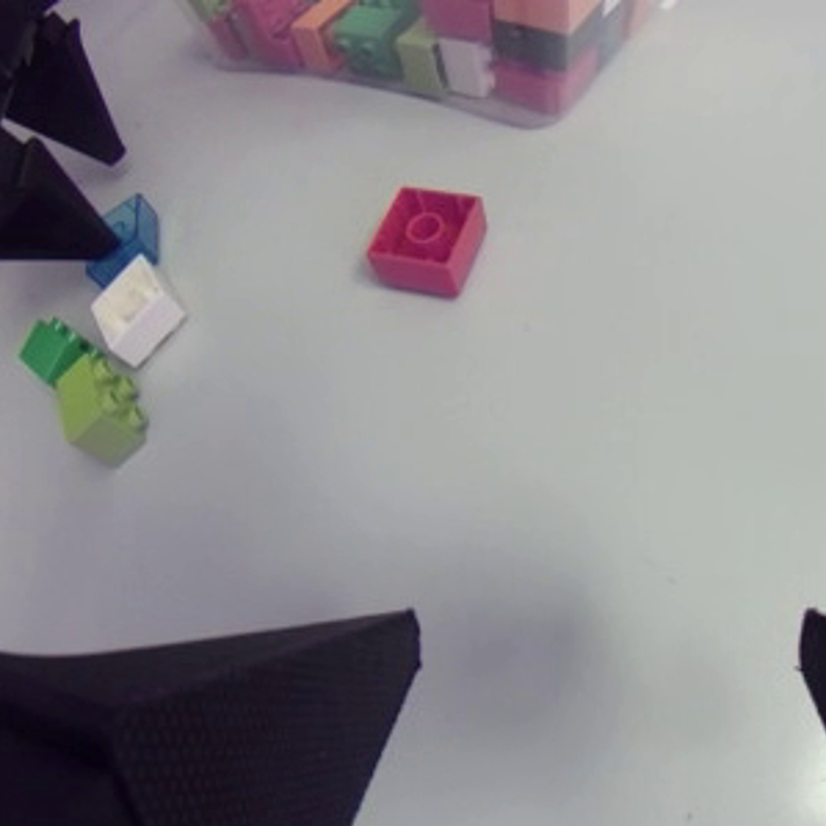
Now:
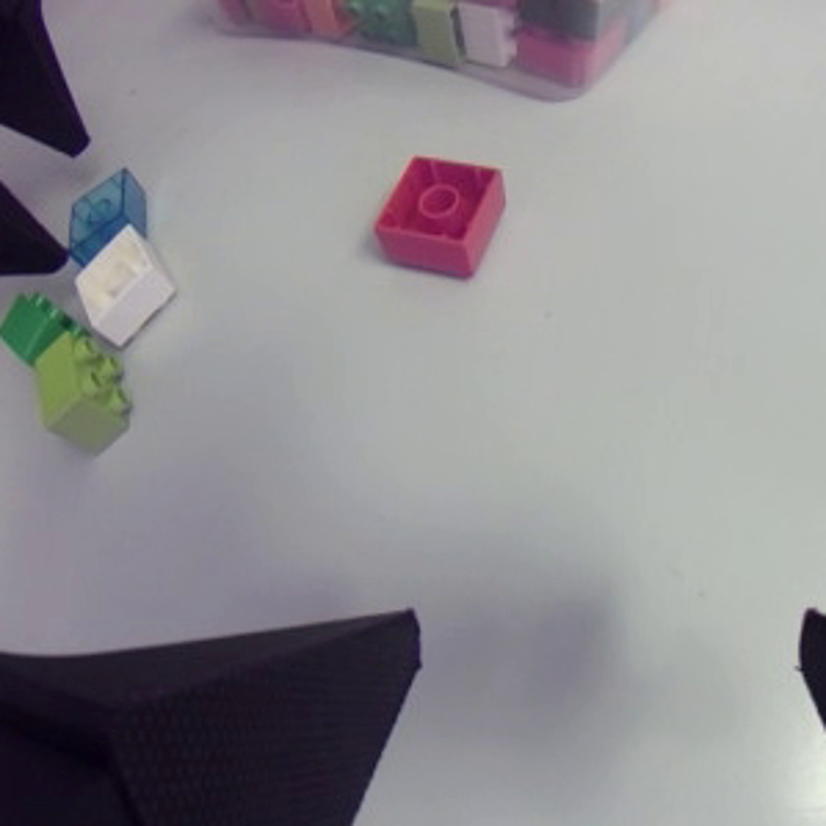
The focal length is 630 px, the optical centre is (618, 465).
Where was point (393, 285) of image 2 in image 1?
[385, 307]
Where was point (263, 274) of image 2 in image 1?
[267, 298]
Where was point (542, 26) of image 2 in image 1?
[517, 59]
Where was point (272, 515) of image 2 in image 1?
[279, 518]
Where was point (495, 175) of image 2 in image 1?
[476, 202]
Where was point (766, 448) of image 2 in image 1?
[731, 445]
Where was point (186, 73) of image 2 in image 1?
[187, 107]
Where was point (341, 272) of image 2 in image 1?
[336, 295]
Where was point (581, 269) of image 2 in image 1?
[557, 286]
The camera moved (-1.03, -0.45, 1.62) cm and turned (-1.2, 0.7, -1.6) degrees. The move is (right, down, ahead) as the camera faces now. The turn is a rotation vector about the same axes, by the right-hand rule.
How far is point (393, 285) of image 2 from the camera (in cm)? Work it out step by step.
Same point in image 1: (385, 307)
Lens distortion: too large to triangulate
Depth by eye ≈ 19.4 cm
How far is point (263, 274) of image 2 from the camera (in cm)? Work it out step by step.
Same point in image 1: (267, 298)
Lens distortion: too large to triangulate
Depth by eye ≈ 19.3 cm
